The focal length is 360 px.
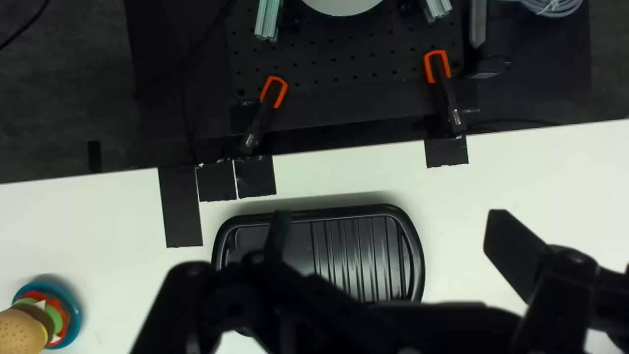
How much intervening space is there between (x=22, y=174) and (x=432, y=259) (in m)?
1.535

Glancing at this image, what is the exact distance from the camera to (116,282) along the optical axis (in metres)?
0.471

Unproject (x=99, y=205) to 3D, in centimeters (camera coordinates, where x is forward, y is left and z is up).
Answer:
(46.3, 27.9, -3.4)

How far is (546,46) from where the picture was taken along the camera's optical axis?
1.417ft

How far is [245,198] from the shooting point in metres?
0.445

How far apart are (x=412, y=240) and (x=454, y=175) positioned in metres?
0.092

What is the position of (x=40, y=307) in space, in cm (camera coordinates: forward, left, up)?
(44.4, 34.0, -15.8)

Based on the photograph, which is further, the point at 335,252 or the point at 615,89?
the point at 615,89

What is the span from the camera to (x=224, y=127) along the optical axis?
468mm

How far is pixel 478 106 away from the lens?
43.4 cm

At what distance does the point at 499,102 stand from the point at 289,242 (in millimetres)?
308

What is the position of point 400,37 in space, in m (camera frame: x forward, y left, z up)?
(0.435, -0.100, 0.170)

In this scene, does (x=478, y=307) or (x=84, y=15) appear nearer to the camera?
(x=478, y=307)

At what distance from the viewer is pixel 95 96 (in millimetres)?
1295

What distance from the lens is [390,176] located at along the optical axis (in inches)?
16.90

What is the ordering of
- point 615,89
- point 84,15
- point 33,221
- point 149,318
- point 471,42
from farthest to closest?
1. point 84,15
2. point 615,89
3. point 33,221
4. point 471,42
5. point 149,318

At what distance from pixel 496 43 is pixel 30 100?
155.2 cm

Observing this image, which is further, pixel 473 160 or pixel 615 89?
pixel 615 89

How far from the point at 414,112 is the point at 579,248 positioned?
251mm

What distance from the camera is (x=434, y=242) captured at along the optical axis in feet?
1.429

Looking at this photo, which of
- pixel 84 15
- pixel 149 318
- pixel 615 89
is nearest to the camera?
pixel 149 318

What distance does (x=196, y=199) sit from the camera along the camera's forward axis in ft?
1.478

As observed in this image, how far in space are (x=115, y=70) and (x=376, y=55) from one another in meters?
1.177
